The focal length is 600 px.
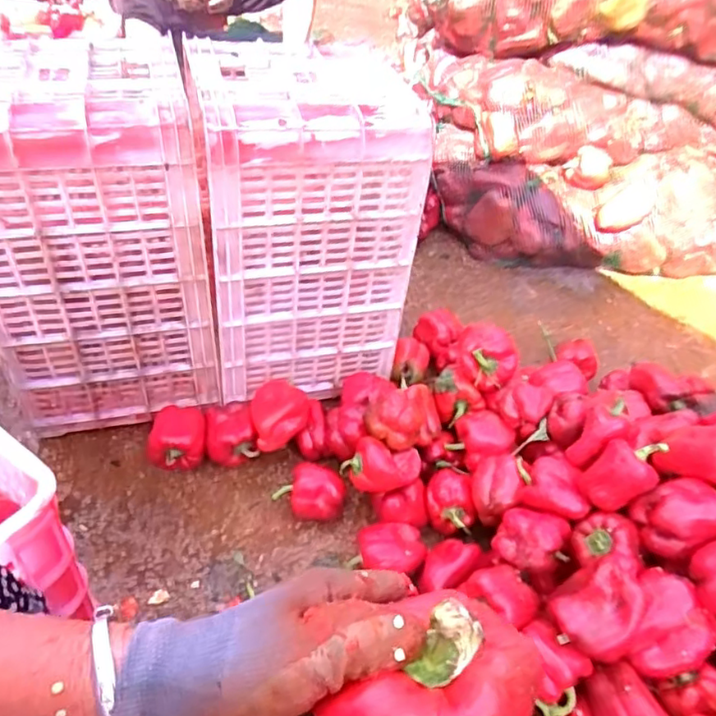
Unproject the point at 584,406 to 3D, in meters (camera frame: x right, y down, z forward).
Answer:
(0.309, 0.067, 0.825)

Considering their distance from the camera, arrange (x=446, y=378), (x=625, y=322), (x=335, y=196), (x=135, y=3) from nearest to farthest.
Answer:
(x=335, y=196), (x=446, y=378), (x=625, y=322), (x=135, y=3)

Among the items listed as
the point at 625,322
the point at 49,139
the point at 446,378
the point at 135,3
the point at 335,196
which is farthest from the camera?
the point at 135,3

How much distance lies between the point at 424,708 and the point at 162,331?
0.736 meters

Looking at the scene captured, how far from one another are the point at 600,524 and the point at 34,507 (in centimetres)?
62.2

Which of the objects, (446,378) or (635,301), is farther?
(635,301)

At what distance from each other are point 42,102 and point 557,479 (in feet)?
2.525

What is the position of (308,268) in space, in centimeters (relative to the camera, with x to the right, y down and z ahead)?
(-7.1, -12.8, 86.9)

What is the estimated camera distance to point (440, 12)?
141.2cm

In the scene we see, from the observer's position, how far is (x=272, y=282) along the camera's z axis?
867mm

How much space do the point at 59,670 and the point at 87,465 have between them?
75.9cm

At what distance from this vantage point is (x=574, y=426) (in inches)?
32.51

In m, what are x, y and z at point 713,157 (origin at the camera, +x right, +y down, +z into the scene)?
(0.864, -0.488, 1.470)

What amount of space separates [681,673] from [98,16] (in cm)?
189.8

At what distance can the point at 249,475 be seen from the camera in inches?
37.38

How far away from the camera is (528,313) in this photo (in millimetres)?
1342

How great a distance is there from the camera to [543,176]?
54.51 inches

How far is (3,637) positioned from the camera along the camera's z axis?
253mm

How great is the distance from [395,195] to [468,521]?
0.470 meters

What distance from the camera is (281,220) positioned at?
31.39 inches

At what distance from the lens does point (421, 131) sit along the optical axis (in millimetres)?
765

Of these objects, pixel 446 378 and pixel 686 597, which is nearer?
pixel 686 597

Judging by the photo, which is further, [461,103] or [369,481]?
[461,103]
